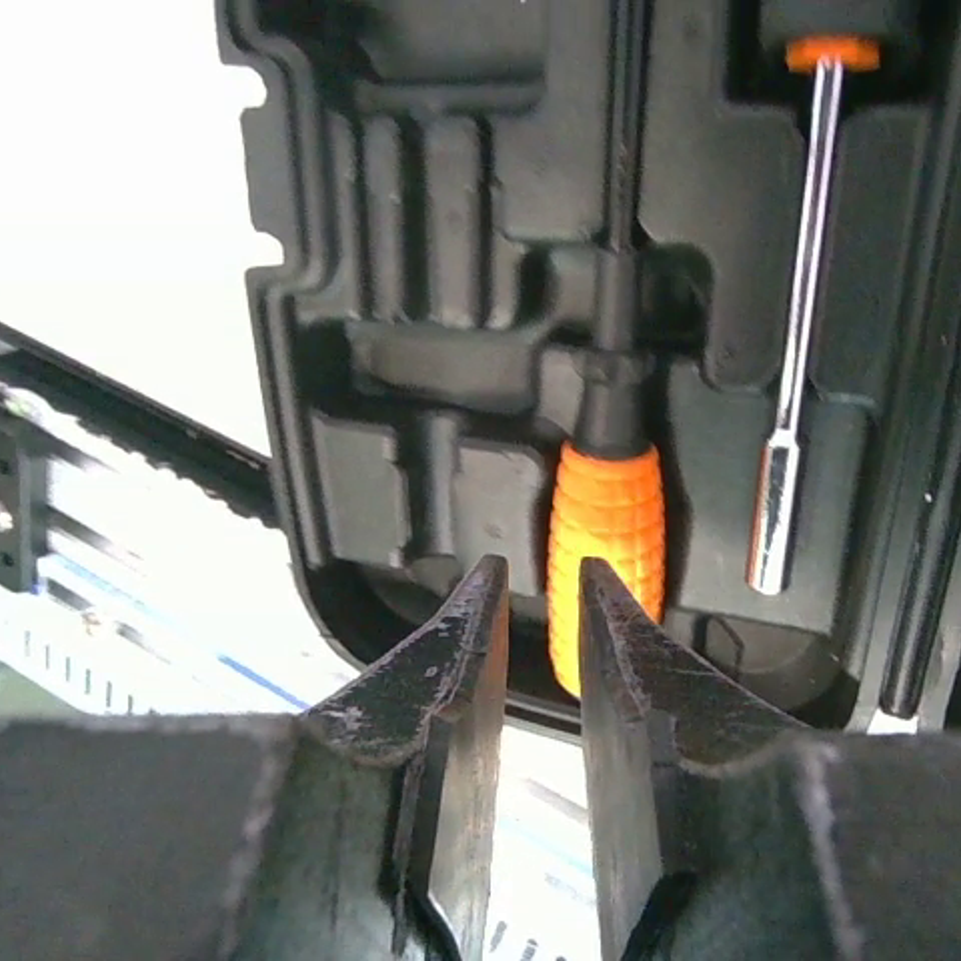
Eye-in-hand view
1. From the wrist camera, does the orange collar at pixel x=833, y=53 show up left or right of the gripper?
right
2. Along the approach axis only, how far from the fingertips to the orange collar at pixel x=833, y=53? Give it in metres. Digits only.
0.055
